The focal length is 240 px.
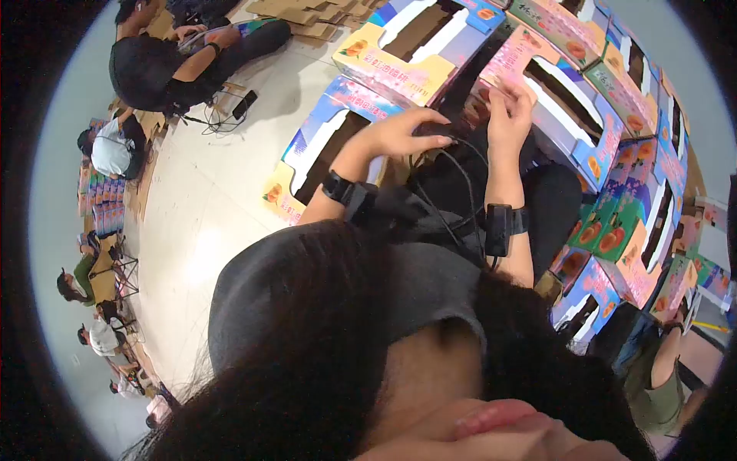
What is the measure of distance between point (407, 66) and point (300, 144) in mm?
323

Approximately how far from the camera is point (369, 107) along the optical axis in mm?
511

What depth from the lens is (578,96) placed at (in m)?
0.352

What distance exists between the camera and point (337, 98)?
51.3 cm

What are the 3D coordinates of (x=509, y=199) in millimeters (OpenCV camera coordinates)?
(171, -40, 297)

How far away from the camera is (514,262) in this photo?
1.001ft

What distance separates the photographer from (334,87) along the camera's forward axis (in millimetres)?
510

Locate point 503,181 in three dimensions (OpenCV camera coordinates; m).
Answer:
(0.159, -0.063, 0.291)

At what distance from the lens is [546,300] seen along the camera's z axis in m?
0.429

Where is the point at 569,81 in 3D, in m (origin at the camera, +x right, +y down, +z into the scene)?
(0.440, -0.353, 0.353)

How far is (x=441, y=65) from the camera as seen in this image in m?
0.396

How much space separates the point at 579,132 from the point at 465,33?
0.349 metres

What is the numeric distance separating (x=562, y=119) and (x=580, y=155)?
0.091 meters

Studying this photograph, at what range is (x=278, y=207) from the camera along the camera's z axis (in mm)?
562

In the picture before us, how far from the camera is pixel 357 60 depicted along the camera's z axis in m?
0.412
